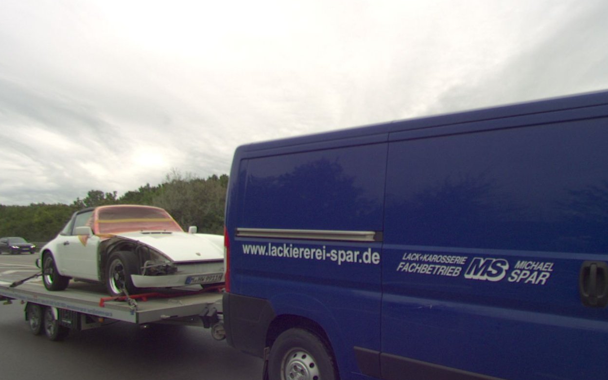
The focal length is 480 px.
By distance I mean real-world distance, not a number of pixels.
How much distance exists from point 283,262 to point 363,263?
79 centimetres

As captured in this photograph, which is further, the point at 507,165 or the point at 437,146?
the point at 507,165

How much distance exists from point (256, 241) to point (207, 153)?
1.06m

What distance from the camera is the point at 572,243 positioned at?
2.47 metres

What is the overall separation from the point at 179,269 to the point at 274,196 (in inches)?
58.2

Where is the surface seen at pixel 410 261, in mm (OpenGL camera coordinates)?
(676, -437, -3018)

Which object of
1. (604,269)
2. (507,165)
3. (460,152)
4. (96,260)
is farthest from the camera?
(96,260)

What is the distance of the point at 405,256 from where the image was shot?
119 inches

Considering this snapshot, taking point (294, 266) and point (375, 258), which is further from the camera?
point (294, 266)

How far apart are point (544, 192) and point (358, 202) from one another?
6.25 ft

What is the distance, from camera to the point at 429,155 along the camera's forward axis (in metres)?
3.25

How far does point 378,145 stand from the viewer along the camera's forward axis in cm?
330

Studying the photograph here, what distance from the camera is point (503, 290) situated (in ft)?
8.47

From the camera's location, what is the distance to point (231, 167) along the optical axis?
14.3 feet

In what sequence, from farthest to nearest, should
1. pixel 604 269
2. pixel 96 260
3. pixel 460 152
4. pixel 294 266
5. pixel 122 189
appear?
pixel 96 260 → pixel 122 189 → pixel 294 266 → pixel 460 152 → pixel 604 269

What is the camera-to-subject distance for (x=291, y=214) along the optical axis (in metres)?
3.77

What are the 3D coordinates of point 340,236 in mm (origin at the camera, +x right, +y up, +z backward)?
(259, -321, -3416)

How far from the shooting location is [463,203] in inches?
106

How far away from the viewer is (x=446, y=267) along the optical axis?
112 inches

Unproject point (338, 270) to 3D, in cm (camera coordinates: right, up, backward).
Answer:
(24, -55, -335)

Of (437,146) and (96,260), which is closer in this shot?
(437,146)

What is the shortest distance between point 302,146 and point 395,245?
1137 mm

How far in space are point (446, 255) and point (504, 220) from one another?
5.58ft
